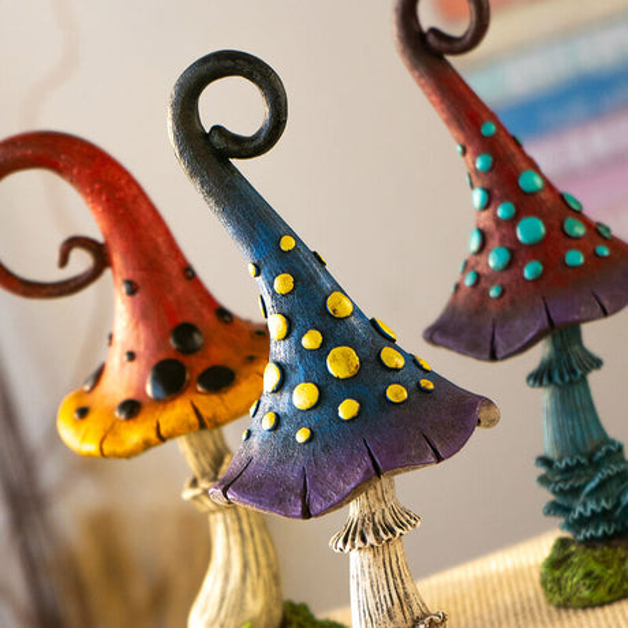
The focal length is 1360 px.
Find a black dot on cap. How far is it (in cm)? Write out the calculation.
Location: (165, 380)
Edges: (149, 396), (182, 362)
Apparent size = √((182 - 149)² + (396 - 362)²) = 47 px
Physical size ≈ 1.5 cm
Distance from the camera = focal length × physical size / apparent size = 1360 × 1.5 / 47 = 43.4 cm
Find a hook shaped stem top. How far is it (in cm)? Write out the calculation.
Location: (220, 134)
Edges: (171, 104), (287, 107)
Apparent size = √((287 - 171)² + (107 - 104)²) = 116 px
Physical size ≈ 3.1 cm
Distance from the camera = focal length × physical size / apparent size = 1360 × 3.1 / 116 = 36.3 cm
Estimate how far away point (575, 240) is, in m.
0.431
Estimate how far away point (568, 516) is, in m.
0.464
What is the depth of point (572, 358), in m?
0.455
